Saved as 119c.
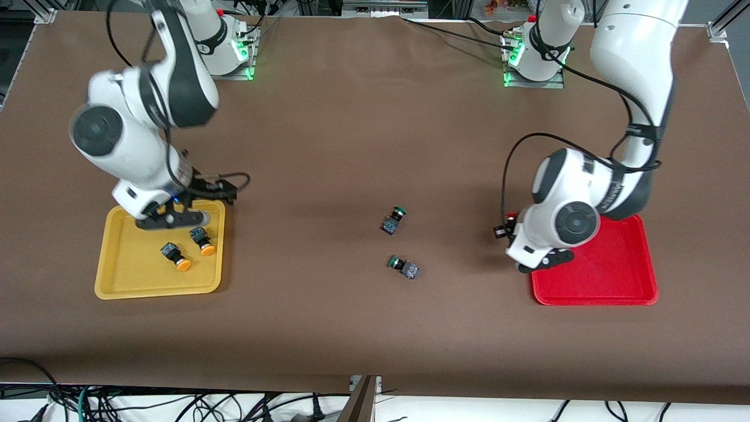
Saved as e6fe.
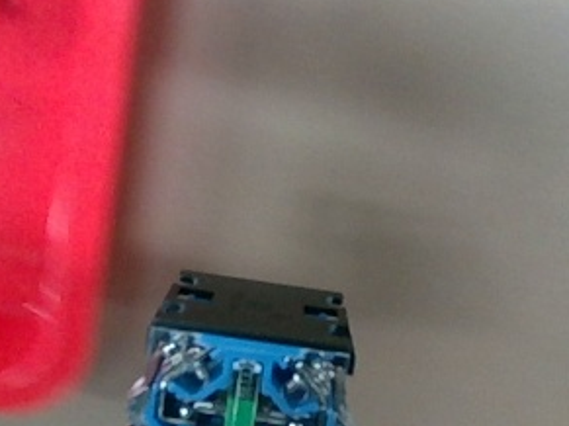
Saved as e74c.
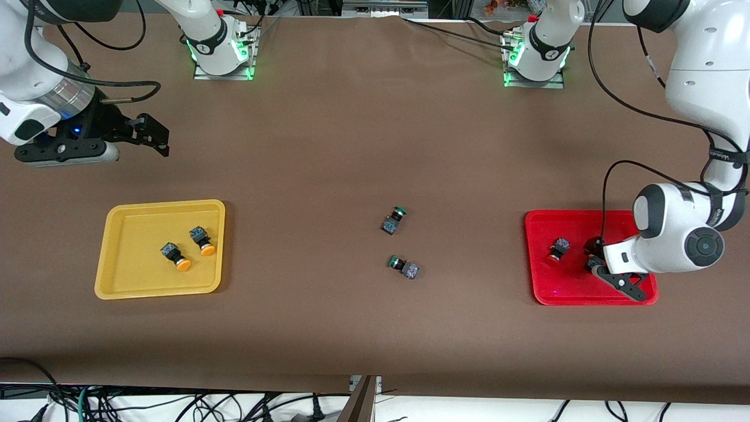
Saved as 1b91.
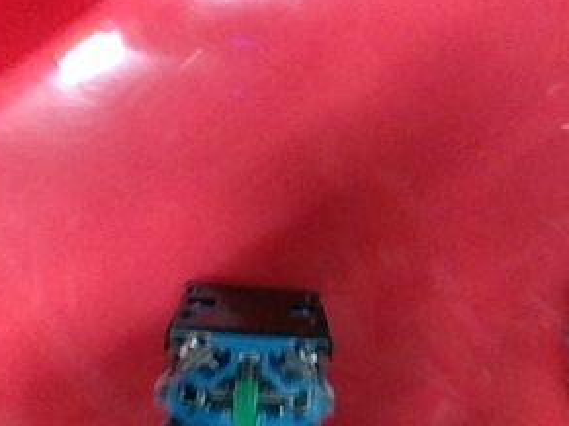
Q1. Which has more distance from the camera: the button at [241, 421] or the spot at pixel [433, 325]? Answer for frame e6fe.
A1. the spot at pixel [433, 325]

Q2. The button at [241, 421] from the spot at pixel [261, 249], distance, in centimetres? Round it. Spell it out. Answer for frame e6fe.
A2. fourteen centimetres

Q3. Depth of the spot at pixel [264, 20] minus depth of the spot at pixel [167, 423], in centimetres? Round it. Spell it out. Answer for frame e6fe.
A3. ten centimetres

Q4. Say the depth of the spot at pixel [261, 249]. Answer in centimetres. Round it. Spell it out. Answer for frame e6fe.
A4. twenty-six centimetres

